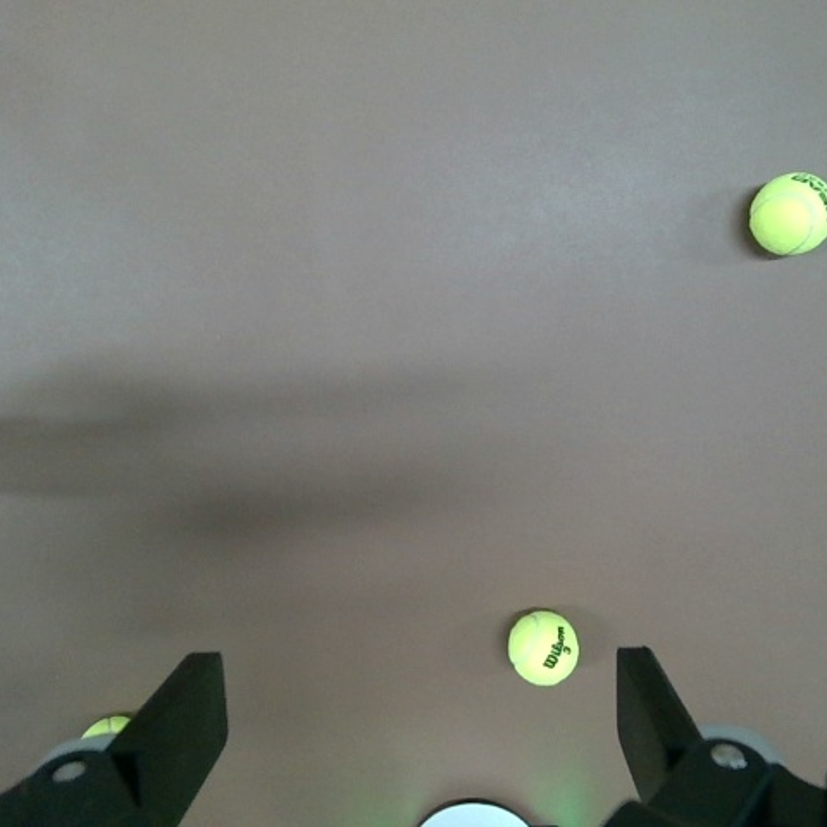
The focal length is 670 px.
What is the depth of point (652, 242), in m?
0.601
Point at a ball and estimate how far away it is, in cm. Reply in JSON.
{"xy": [793, 211], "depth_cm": 54.2}
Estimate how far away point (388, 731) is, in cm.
71.5
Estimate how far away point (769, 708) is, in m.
0.696
